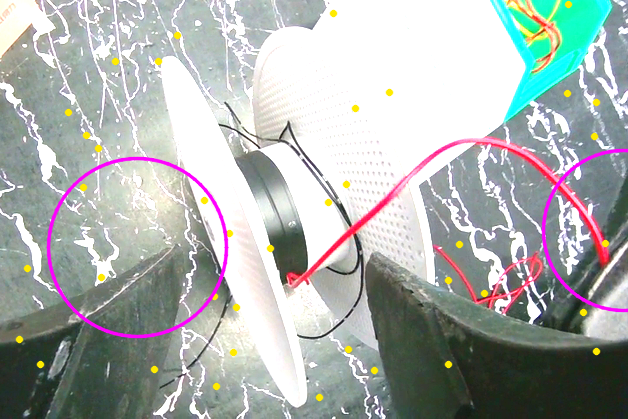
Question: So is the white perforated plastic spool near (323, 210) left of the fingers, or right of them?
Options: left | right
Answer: right

